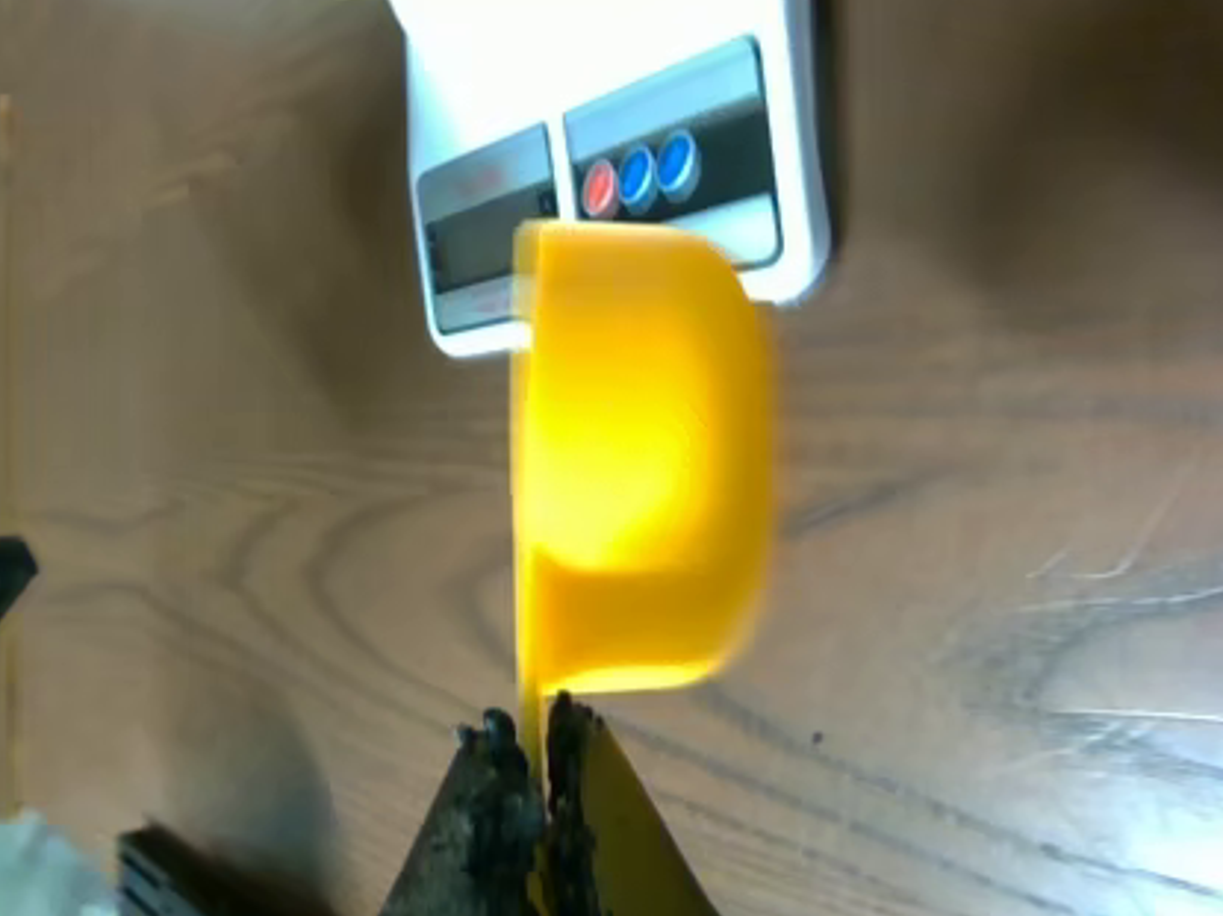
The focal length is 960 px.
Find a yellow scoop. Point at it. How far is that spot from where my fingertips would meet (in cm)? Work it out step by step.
Where the fingertips would meet: pixel (507, 805), depth: about 9.5 cm
Yellow scoop: pixel (646, 369), depth: about 10.1 cm
Ahead = object depth - fingertip depth = 10.1 - 9.5 = 0.6 cm
Right of the fingertips: about 1.5 cm
Down from the fingertips: about -4.4 cm
Distance = sqrt(ahead^2 + right^2 + down^2) = sqrt(0.6^2 + 1.5^2 + (-4.4)^2) = 4.7 cm
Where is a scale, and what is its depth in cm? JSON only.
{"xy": [614, 57], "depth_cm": 25.7}
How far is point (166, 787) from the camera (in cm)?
58.3
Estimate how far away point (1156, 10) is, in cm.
17.9
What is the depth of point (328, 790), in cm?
42.6
